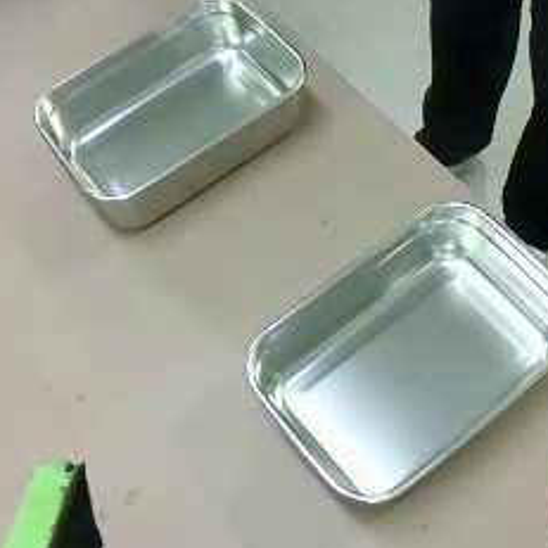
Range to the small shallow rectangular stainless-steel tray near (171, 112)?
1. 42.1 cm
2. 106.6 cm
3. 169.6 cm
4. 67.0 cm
4
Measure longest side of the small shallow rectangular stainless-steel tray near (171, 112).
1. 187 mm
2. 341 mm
1
